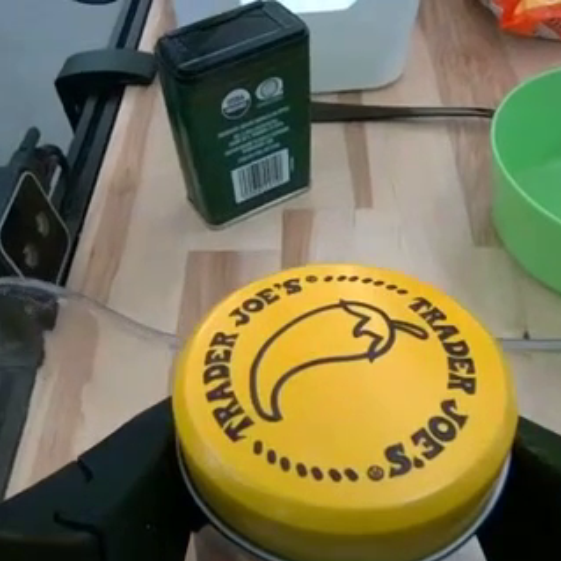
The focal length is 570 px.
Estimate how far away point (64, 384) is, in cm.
23.0
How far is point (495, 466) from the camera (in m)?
0.072
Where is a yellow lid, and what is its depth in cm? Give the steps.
Pixel: (345, 410)
Endpoints: (176, 418), (516, 418)
Size in the image = 516 - 176 = 340 px
Actual size ≈ 4.5 cm
Distance from the camera = focal length × actual size / size in the image = 570 × 4.5 / 340 = 7.5 cm
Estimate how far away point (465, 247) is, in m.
0.260
